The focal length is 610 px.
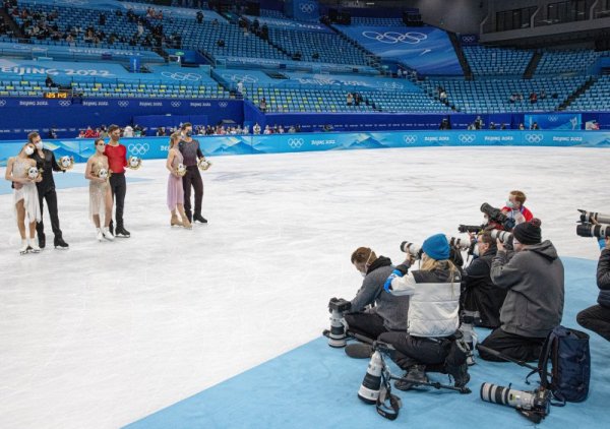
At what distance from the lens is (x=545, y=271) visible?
188 inches

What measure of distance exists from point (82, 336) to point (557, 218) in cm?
946

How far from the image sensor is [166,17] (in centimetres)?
4616

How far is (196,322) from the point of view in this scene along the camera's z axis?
6.12 m

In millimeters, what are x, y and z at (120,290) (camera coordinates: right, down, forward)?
(-2226, 914, 7328)

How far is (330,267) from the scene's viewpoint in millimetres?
8289

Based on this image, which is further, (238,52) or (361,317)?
(238,52)

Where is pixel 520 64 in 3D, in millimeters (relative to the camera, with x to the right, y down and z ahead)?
(18171, -12673, 51344)

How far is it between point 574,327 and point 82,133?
87.8ft

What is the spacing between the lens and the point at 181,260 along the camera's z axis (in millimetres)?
8820

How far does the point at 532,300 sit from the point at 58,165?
765 centimetres

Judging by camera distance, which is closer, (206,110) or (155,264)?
(155,264)

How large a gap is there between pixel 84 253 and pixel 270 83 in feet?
108

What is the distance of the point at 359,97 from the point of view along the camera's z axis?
42000 millimetres

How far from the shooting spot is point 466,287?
19.2 ft

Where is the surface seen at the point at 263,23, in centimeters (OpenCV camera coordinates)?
(-351, -1626, 5181)

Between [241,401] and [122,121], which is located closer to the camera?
[241,401]

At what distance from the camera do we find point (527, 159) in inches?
1054

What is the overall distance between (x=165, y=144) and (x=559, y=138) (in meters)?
23.1

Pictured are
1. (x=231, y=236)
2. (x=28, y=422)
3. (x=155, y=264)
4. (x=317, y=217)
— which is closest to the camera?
(x=28, y=422)

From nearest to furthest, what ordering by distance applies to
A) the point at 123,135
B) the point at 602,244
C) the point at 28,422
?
1. the point at 28,422
2. the point at 602,244
3. the point at 123,135

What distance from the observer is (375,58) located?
5278 cm

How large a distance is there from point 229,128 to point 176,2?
22.9 meters
